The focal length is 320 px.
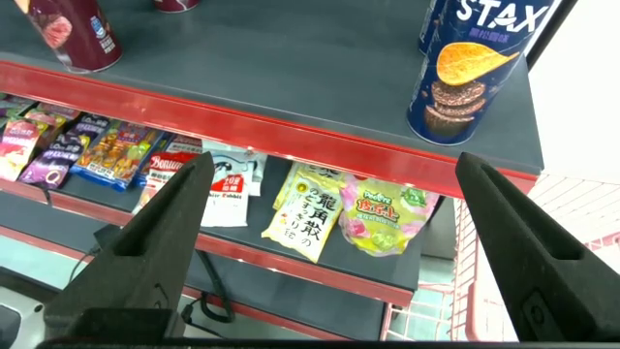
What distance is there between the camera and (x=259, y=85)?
0.34 metres

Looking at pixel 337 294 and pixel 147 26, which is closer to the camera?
pixel 147 26

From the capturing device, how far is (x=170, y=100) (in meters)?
0.34

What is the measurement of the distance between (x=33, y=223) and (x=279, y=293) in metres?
0.94

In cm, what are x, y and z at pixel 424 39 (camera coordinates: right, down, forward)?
(13.9, -16.1, 37.6)

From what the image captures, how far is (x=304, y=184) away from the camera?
0.74m

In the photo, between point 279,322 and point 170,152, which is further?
point 279,322

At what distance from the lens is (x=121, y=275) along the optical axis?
0.07 m

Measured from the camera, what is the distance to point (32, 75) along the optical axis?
37.3cm

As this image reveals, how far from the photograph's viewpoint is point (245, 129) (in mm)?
333

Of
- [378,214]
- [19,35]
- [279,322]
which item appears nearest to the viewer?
[19,35]

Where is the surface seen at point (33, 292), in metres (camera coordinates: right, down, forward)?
(-0.947, 0.406, 1.095)

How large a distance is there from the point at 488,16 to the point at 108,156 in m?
0.85

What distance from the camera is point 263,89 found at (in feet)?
1.12

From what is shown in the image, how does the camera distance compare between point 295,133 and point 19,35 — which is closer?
point 295,133

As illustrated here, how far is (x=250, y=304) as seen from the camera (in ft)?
3.32

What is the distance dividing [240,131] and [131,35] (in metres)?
0.22

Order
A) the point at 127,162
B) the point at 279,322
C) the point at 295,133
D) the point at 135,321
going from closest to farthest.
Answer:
the point at 135,321, the point at 295,133, the point at 127,162, the point at 279,322

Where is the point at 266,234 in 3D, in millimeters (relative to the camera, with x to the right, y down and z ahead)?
(-88, 129, 686)

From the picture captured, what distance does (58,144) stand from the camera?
83.1cm

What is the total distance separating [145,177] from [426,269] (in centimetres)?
96.2

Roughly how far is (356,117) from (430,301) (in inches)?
38.37

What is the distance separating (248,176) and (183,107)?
0.40 m
